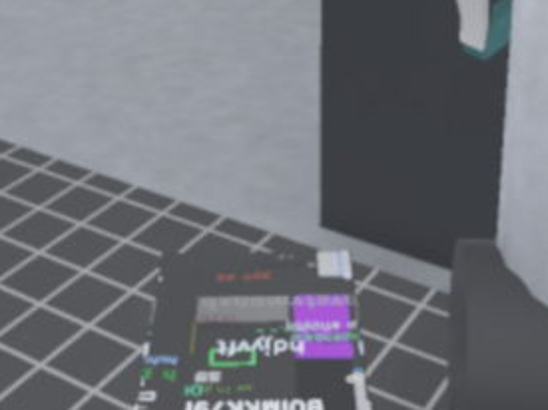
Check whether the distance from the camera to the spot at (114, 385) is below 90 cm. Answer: yes
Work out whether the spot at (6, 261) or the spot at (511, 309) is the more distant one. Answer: the spot at (6, 261)
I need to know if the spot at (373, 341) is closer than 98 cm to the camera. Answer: yes
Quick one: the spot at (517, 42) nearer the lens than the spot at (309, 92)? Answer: yes
